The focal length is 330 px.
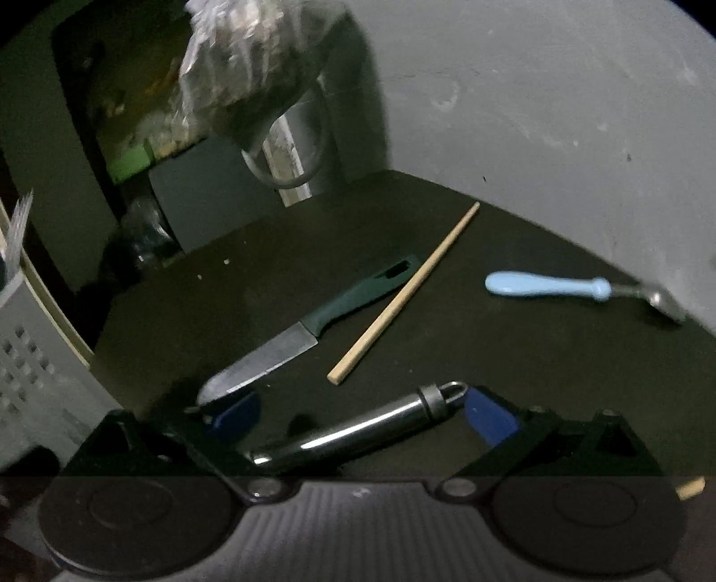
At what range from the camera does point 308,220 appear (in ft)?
1.34

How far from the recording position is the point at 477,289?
22.7 centimetres

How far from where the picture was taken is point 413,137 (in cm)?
39.6

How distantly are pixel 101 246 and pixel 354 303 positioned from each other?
6.331 feet

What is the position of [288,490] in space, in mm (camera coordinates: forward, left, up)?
(53, 14, -32)

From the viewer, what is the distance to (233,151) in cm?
90.3

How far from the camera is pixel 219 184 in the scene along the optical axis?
3.072ft

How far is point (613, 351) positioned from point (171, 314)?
387 mm

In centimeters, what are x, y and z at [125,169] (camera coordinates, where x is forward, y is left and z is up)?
(134.2, 130.5, 78.4)

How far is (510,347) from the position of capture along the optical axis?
18.1 cm

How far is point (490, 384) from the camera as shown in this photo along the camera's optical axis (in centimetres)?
16.6

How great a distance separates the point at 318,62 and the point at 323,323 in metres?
0.36

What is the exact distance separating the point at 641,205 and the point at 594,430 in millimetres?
190

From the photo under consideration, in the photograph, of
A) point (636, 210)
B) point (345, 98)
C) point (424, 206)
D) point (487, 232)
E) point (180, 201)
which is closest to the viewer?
point (636, 210)

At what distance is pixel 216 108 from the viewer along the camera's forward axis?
1.071 ft

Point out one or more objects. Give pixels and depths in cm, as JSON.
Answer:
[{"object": "chopstick", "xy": [402, 295], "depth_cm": 23.2}, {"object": "green-handled knife", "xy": [313, 331], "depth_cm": 23.0}, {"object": "steel-handled utensil", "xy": [358, 436], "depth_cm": 14.3}, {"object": "blue-handled spoon", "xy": [546, 284], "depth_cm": 19.9}, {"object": "plastic bag", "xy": [250, 67], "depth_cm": 30.3}, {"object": "grey wall", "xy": [537, 112], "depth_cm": 20.7}]

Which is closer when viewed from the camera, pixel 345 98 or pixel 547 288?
pixel 547 288

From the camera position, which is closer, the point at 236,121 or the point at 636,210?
the point at 636,210
